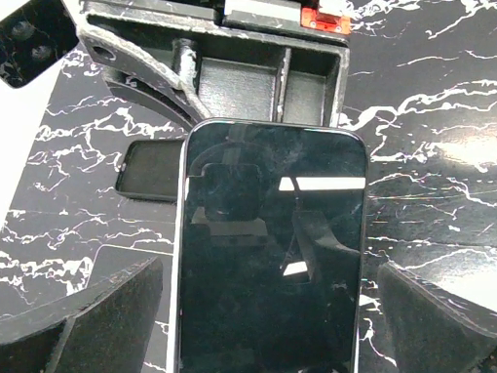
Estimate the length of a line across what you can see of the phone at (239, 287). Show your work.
Actual span ~ 7.0 cm
Edge pixels: (173, 284), (357, 294)
Apparent span = sqrt((357 - 173)**2 + (294 - 284)**2) = 184 px
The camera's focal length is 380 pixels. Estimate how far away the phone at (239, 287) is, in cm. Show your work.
Distance from the camera = focal length * actual span / apparent span = 380 * 7.0 / 184 = 14.5 cm
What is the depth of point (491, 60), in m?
0.334
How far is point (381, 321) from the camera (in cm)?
30.6
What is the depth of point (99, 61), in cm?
14.8
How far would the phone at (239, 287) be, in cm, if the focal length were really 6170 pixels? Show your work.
Distance from the camera = focal length * actual span / apparent span = 6170 * 7.0 / 184 = 234.7 cm
